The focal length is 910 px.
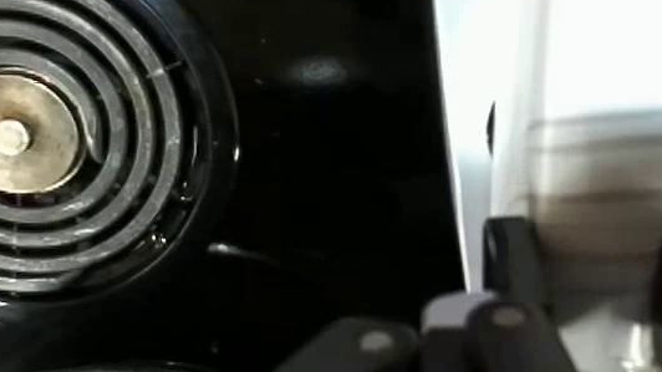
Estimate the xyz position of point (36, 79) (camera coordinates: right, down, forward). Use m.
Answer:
(-0.125, -0.046, 0.414)

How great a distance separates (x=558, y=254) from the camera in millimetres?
160

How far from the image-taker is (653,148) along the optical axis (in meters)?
0.15

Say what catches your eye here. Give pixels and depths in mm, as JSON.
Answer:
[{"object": "coil burner", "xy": [16, 131], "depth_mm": 414}]

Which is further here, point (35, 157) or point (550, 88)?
point (35, 157)

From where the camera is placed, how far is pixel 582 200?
0.16m

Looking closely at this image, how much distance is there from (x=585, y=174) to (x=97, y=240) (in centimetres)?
31.8

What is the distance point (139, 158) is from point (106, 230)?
0.04 meters

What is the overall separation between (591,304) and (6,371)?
1.218 ft

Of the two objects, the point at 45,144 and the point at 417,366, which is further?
the point at 45,144

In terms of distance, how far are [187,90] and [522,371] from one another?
323 mm

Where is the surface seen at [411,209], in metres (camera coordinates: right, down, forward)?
(0.038, 0.011, 0.428)

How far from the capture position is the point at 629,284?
160 mm

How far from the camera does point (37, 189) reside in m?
0.43

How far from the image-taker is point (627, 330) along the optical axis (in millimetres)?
162

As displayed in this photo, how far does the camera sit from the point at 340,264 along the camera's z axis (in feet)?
1.44

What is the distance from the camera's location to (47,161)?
1.381 feet
